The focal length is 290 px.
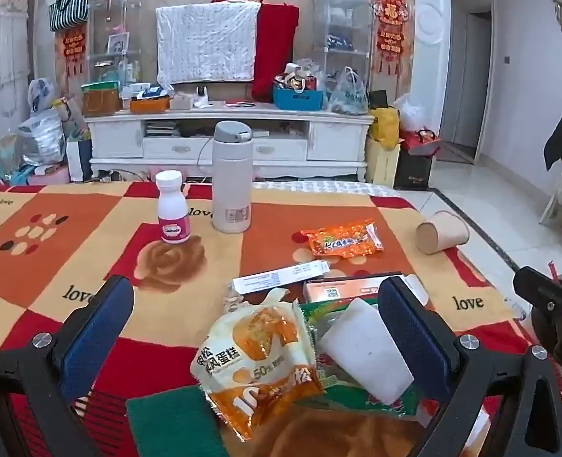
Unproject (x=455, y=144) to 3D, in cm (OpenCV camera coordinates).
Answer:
(249.3, -110.8, 350.6)

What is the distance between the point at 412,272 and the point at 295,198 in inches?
11.07

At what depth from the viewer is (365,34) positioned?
161.1 centimetres

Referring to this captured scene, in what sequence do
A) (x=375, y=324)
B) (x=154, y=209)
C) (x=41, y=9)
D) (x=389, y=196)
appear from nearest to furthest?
(x=375, y=324)
(x=154, y=209)
(x=389, y=196)
(x=41, y=9)

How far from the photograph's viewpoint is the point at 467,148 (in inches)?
135.64

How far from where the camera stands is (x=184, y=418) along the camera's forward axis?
0.186m

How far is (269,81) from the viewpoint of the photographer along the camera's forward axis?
1844 mm

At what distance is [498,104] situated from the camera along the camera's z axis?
245.4 cm

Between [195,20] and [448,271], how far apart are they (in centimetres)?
211.5

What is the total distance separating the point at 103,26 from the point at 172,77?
721 millimetres

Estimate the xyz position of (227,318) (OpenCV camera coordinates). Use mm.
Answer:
(-45, 78, 243)

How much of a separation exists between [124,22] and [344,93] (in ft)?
5.425

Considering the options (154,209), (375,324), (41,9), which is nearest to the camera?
(375,324)

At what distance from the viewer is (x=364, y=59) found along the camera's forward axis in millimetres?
1674

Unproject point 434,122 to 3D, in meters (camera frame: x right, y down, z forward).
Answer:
(1.372, -0.885, 2.206)

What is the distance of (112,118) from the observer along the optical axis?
5.053 feet

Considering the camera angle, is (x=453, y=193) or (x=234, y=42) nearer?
(x=234, y=42)

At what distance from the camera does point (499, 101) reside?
2.435 meters

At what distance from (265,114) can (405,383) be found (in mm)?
1720

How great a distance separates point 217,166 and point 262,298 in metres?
0.209

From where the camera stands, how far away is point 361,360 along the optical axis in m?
0.216

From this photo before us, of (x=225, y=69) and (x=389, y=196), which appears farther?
(x=225, y=69)

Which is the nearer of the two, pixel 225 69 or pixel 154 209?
pixel 154 209
